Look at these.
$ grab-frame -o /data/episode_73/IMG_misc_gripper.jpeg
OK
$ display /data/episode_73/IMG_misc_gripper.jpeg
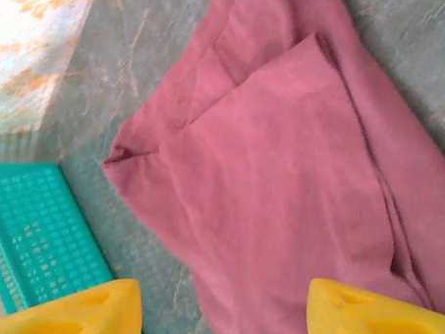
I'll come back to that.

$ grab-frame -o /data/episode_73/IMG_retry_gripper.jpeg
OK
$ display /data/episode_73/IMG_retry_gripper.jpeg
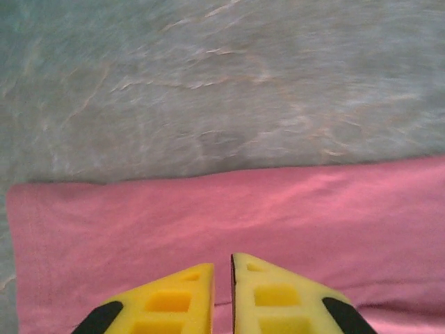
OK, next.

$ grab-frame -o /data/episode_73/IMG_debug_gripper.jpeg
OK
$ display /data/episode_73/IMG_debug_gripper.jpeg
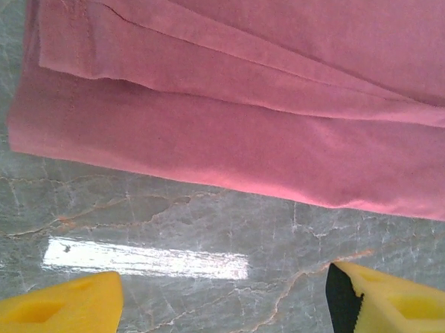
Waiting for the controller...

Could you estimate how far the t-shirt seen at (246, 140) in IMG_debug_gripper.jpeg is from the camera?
Relative to the camera, the t-shirt seen at (246, 140) in IMG_debug_gripper.jpeg sits at a depth of 18.5 centimeters.
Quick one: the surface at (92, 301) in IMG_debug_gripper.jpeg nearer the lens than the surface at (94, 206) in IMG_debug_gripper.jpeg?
yes
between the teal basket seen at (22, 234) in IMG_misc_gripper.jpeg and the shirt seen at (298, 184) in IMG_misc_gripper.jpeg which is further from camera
Depth comparison of the teal basket seen at (22, 234) in IMG_misc_gripper.jpeg and the shirt seen at (298, 184) in IMG_misc_gripper.jpeg: the farther is the teal basket.
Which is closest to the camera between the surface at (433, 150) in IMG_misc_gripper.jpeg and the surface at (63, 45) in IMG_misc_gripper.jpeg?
Looking at the surface at (433, 150) in IMG_misc_gripper.jpeg and the surface at (63, 45) in IMG_misc_gripper.jpeg, what sits nearer the lens is the surface at (433, 150) in IMG_misc_gripper.jpeg.
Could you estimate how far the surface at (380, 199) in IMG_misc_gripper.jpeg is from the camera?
The surface at (380, 199) in IMG_misc_gripper.jpeg sits 17.8 centimeters from the camera.
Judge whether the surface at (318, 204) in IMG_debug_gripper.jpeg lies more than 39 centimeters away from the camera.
no
